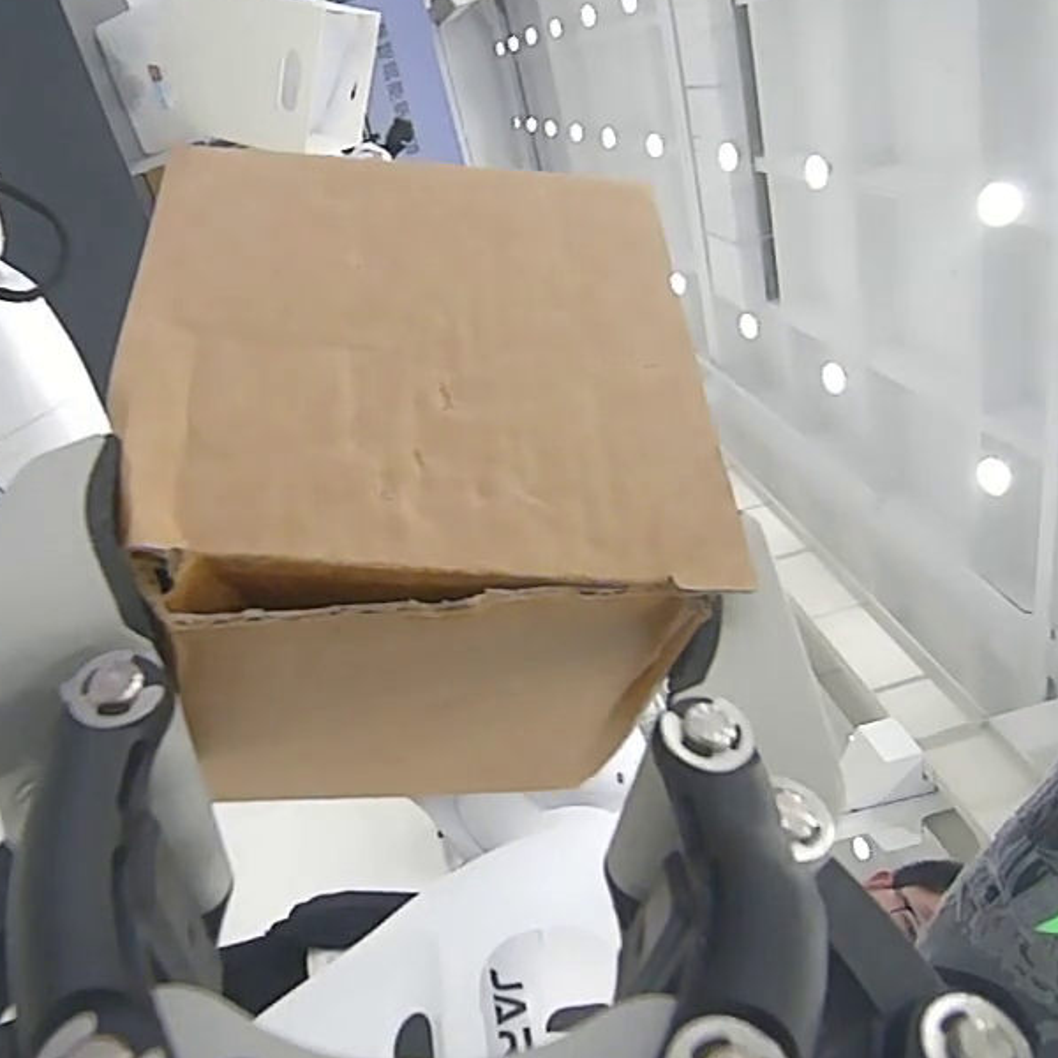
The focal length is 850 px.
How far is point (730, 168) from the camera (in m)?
7.586
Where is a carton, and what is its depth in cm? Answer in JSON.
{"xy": [424, 408], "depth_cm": 11.1}
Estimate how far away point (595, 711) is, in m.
0.128
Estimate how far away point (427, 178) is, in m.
0.131
